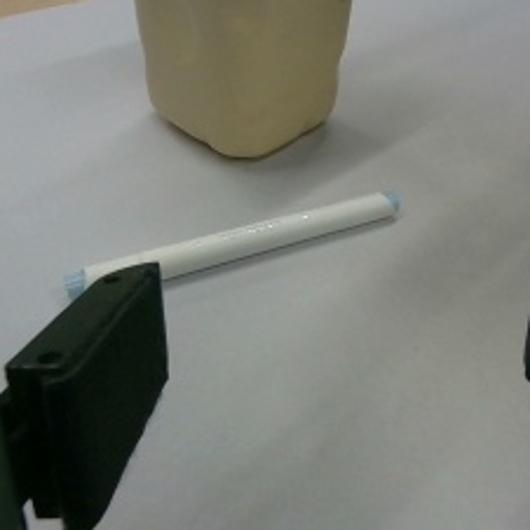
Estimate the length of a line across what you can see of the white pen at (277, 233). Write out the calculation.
Physical size ~ 14.6 cm
Edges: (67, 288), (399, 202)
Size in pixels = sqrt((399 - 67)**2 + (288 - 202)**2) = 343 px
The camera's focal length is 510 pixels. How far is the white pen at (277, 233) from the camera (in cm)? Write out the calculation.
Distance from the camera = focal length * physical size / size in pixels = 510 * 14.6 / 343 = 21.7 cm
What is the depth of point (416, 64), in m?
0.364
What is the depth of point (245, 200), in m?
0.245
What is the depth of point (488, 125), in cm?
31.6
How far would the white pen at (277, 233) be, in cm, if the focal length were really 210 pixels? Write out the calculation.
Distance from the camera = focal length * physical size / size in pixels = 210 * 14.6 / 343 = 8.9 cm
